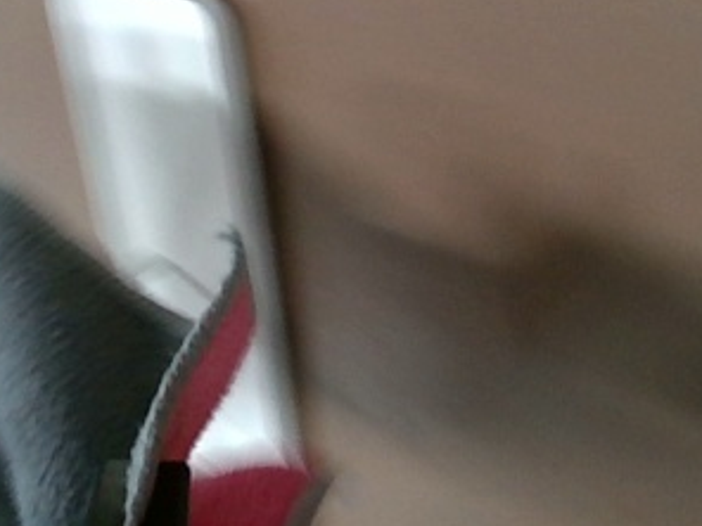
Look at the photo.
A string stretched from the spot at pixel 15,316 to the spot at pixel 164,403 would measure 2 inches.
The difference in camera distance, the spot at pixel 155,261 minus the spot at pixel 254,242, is 3 inches.
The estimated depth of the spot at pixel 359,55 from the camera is 9 inches.
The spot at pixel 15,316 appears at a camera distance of 7 inches.
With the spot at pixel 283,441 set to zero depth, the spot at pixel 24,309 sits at -6 inches.
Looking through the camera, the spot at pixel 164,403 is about 6 inches away.
